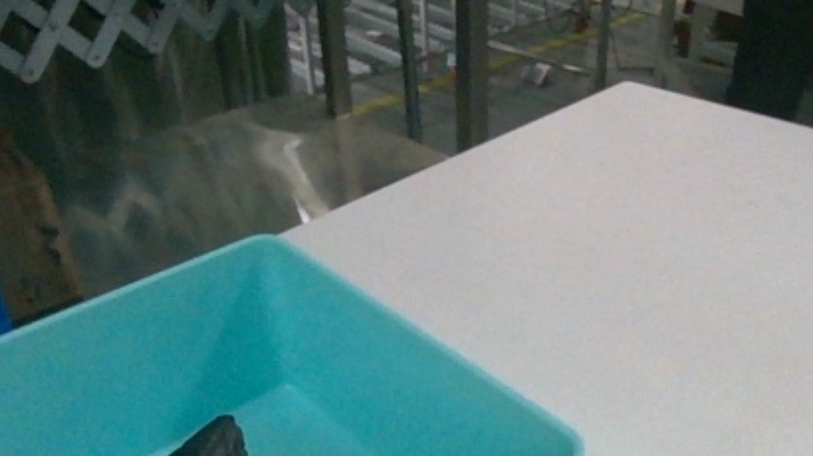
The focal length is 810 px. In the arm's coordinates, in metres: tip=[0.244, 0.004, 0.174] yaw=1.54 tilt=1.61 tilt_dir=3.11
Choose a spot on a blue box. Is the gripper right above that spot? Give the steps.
Blue box: at (353, 447)
Spot straight below the gripper: below the image
Gap right in the image ≈ -0.096 m
Gap up in the image ≈ 0.262 m
Image right, in the arm's axes = (cos(yaw), sin(yaw)) = (cos(1.54), sin(1.54)) = (0.031, 1.000)
Image up, in the arm's axes = (-sin(yaw), cos(yaw)) = (-1.000, 0.031)
Move = gap right · image right + gap up · image up = -0.096 · (0.031, 1.000) + 0.262 · (-1.000, 0.031) = (-0.265, -0.088) m
Goal = tip + move = (0.244, 0.004) + (-0.265, -0.088) = (-0.021, -0.084) m
Length of the move = √((-0.265)² + (-0.088)²) = 0.279 m
Lined up (within 0.02 m)? 0.279 ≥ 0.02, so no
